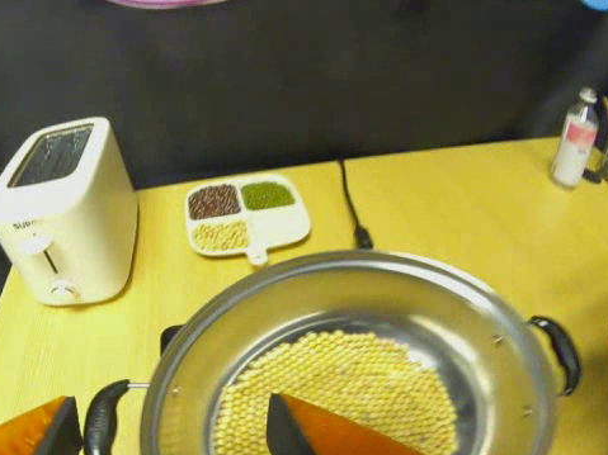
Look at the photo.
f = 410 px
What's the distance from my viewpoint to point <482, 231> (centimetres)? Roughly 52.8 cm
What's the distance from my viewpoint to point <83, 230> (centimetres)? Roughly 33.5 cm
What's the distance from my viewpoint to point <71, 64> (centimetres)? Roughly 43.5 cm
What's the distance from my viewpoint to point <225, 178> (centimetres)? Roughly 62.5 cm
